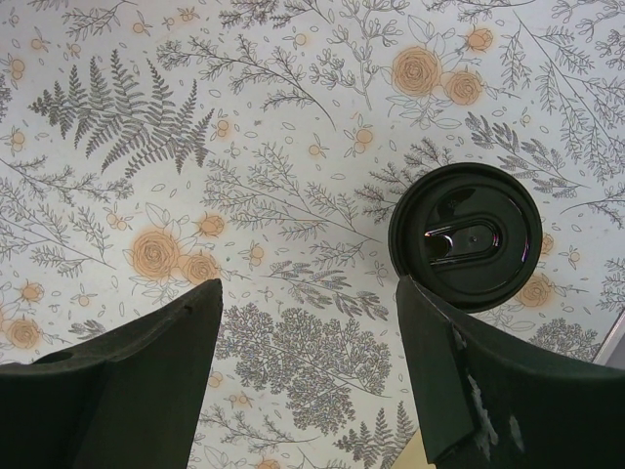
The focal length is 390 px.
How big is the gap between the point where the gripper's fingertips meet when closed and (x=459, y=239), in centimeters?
11.0

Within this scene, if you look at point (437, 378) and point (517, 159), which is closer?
point (437, 378)

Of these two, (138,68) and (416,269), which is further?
(138,68)

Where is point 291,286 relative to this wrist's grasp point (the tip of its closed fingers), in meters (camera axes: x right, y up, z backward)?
(-0.017, -0.021, -0.176)

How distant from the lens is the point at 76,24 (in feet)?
1.04

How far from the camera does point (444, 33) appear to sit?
0.999ft

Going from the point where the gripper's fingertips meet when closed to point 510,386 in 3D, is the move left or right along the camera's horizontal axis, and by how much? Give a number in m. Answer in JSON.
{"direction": "right", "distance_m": 0.035}

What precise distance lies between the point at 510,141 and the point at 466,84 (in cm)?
5.8

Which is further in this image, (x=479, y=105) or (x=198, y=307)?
(x=479, y=105)

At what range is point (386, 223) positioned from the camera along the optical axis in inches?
12.53

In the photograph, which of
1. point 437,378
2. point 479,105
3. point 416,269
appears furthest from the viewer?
point 479,105

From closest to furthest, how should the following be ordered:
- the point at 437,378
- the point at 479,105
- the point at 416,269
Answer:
1. the point at 437,378
2. the point at 416,269
3. the point at 479,105

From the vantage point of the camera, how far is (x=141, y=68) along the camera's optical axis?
1.038 ft

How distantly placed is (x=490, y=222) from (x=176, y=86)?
0.865 feet

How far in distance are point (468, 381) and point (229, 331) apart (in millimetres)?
274

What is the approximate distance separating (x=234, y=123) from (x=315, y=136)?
0.07 metres

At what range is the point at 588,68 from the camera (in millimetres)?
302

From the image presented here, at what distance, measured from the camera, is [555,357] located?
7.7 centimetres

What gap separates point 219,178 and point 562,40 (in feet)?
0.98

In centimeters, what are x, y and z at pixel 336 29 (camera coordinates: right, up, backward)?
(1.9, 16.9, -30.8)

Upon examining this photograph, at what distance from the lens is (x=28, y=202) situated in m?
0.33

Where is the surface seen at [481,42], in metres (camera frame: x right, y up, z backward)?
(0.135, 0.157, -0.304)

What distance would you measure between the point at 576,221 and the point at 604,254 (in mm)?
37

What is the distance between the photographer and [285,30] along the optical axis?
1.016ft

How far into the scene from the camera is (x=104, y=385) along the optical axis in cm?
6.7

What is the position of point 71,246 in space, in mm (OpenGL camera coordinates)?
(-210, -7, -330)

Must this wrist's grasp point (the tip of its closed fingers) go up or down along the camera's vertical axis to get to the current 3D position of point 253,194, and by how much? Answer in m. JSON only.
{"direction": "up", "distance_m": 0.056}
